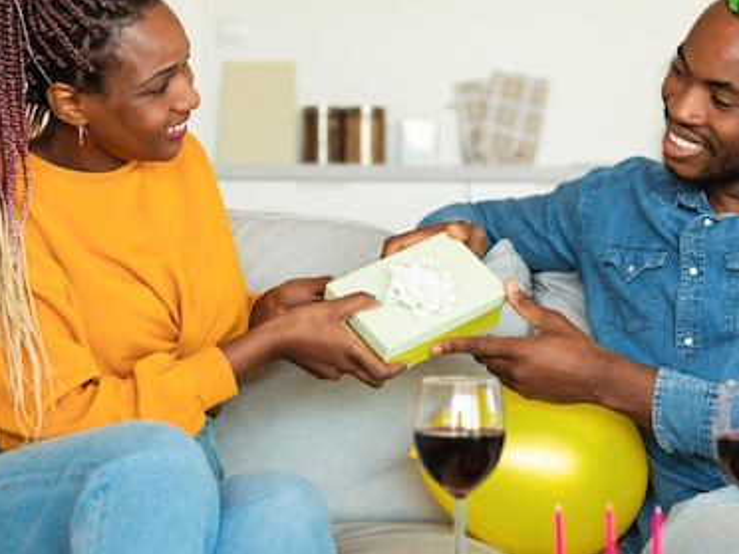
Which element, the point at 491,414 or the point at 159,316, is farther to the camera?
the point at 159,316

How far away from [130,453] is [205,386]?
0.31 metres

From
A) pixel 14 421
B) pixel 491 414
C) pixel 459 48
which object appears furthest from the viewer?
pixel 459 48

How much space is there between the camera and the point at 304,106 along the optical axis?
5.46m

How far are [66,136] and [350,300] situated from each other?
0.46 meters

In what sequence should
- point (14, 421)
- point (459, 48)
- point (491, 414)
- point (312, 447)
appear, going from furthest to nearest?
point (459, 48), point (312, 447), point (14, 421), point (491, 414)

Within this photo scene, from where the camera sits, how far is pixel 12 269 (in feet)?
6.93

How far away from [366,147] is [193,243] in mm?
2962

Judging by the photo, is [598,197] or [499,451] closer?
[499,451]

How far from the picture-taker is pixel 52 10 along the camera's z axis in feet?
7.20

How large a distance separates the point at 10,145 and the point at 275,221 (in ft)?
1.98

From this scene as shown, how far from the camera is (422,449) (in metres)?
1.59

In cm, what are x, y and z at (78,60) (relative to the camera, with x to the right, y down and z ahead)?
(-38, -29, 219)

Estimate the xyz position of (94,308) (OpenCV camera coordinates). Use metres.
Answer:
(-0.36, 0.04, 2.21)

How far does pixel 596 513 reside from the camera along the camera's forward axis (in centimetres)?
227

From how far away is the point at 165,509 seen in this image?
1856 millimetres

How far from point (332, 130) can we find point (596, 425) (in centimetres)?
314

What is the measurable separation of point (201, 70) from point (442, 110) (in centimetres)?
80

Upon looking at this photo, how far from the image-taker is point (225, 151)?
5.35m

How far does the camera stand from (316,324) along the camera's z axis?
7.18 ft

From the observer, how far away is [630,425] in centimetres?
232

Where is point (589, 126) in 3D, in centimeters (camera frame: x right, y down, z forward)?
(73, -50, 547)

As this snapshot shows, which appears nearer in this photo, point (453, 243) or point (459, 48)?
point (453, 243)
